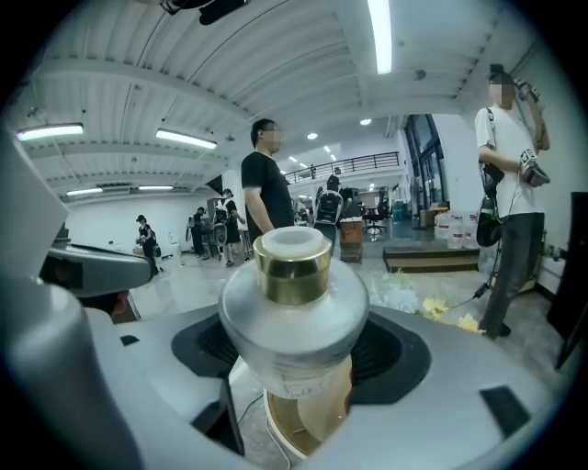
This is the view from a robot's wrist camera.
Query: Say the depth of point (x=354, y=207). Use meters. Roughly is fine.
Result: Roughly 2.65 meters.
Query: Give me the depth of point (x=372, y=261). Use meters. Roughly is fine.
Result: 2.21 meters.
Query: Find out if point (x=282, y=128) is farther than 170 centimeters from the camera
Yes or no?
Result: Yes.
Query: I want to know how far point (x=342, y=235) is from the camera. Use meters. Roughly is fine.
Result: Estimated at 2.24 meters.
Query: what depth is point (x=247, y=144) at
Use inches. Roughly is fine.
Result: The camera is 115 inches from point (x=247, y=144).
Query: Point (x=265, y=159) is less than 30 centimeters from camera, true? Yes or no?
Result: No.
